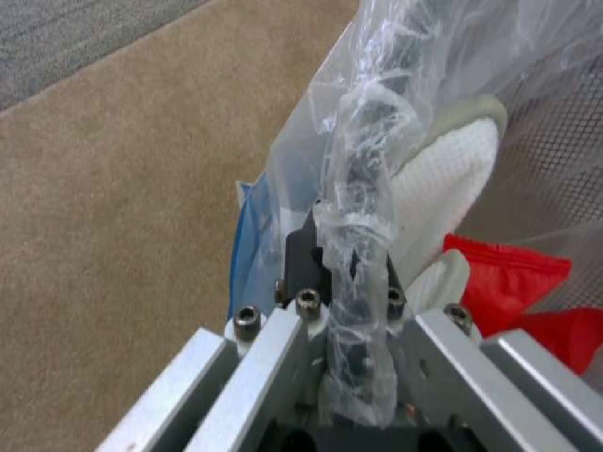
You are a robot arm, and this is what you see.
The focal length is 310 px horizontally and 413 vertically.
* **the point at (70, 270) distance from lens:** 38 centimeters
* **depth at the point at (135, 183):** 45 centimeters
* **estimated 3D distance, the point at (139, 221) to the point at (151, 425):** 42 centimeters
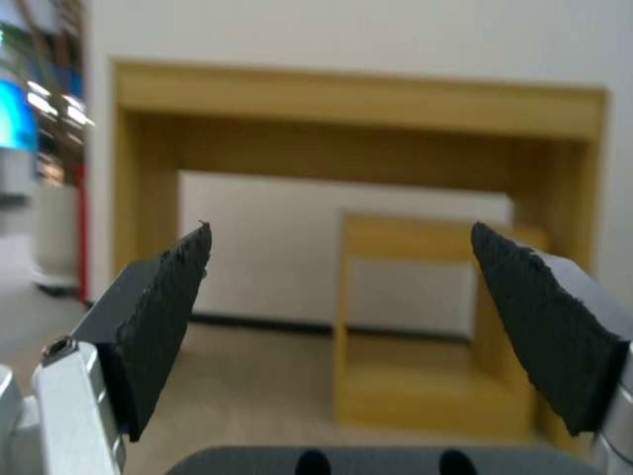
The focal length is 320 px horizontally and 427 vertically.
* **the point at (457, 403) distance from lens:** 90 centimeters
* **depth at the point at (125, 169):** 90 centimeters
* **estimated 3D distance, the point at (287, 232) to the point at (125, 169):** 74 centimeters
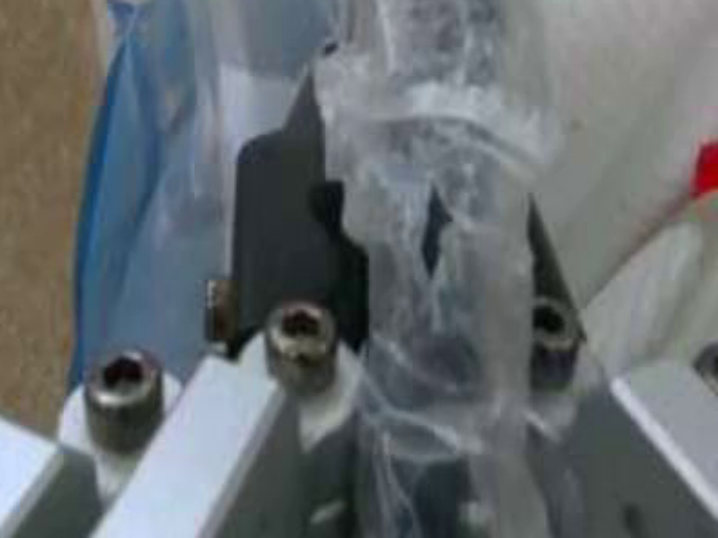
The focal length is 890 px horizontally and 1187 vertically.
* **the point at (697, 480) distance from lens:** 8 centimeters
* **depth at the point at (691, 449):** 8 centimeters
* **estimated 3D distance, the point at (304, 326) to the point at (697, 480):** 4 centimeters
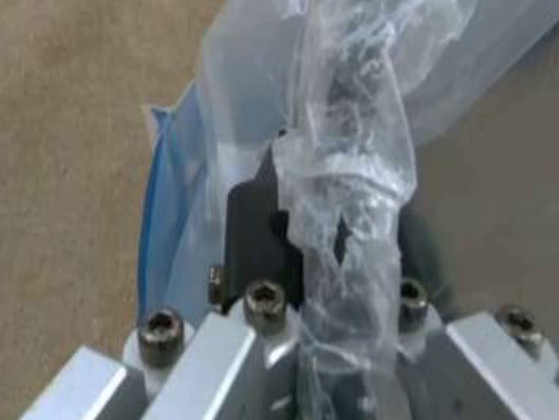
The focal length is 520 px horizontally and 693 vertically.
* **the point at (255, 215) distance from lens:** 12 centimeters
* **depth at the point at (149, 83):** 54 centimeters
* **estimated 3D distance, the point at (223, 401) to the point at (173, 18):** 55 centimeters
